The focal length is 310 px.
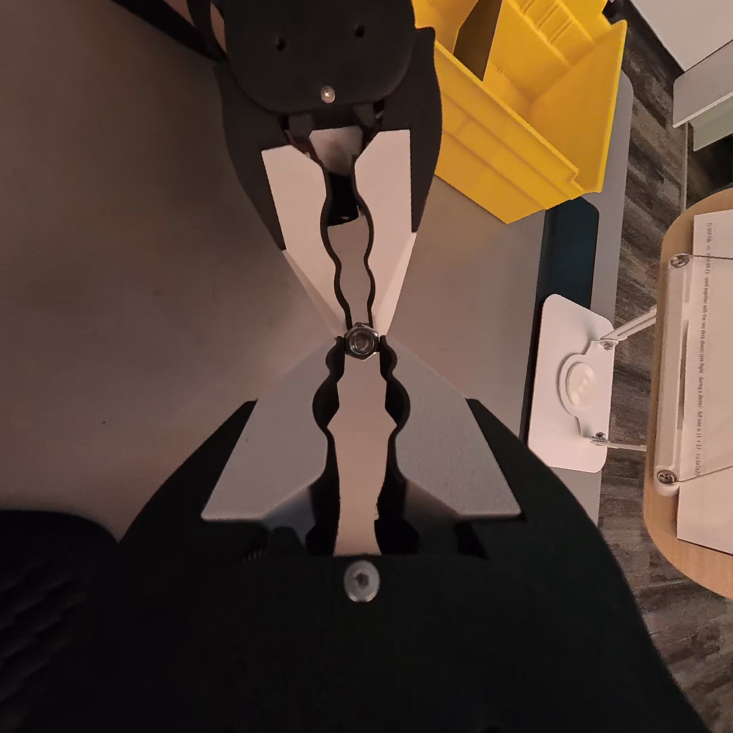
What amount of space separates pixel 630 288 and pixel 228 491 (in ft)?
8.197

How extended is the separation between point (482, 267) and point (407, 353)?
0.296 m

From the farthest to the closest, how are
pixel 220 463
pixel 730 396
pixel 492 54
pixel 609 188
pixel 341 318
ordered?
pixel 609 188
pixel 492 54
pixel 730 396
pixel 341 318
pixel 220 463

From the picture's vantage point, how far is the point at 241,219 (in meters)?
0.253

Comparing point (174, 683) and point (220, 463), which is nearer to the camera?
point (174, 683)

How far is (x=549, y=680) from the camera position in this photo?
0.040 meters

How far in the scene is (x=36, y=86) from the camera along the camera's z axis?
0.202 m

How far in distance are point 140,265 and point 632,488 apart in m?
2.424

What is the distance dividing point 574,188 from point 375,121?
10.60 inches

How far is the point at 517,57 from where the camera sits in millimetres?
368

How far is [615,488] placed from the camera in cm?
169.8

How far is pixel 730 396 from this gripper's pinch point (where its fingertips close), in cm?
30.9

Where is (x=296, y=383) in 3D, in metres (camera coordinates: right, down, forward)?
(-0.023, 0.006, 0.103)

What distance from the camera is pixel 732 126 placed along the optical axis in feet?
7.334

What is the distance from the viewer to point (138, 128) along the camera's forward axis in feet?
0.741

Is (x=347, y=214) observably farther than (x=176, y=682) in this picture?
Yes

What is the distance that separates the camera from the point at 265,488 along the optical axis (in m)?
0.069

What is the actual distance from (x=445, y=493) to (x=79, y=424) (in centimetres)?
24.8

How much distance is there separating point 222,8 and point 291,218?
74 mm

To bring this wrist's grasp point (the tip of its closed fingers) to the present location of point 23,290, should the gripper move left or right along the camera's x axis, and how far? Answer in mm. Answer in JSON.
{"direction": "left", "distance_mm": 216}

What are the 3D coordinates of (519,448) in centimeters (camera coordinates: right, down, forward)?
(3.9, 2.1, 7.9)

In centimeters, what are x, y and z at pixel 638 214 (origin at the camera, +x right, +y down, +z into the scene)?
(175.4, -97.7, 198.0)

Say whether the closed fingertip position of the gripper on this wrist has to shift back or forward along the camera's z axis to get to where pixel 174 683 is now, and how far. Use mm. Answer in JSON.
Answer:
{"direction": "back", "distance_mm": 113}

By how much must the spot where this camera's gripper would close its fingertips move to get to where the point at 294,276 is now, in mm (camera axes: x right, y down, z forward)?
(-61, -65, 117)

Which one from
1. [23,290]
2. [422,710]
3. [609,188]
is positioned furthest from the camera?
[609,188]

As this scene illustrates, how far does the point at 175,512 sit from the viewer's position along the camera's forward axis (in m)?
0.064

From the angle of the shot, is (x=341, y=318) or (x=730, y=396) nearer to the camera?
(x=341, y=318)
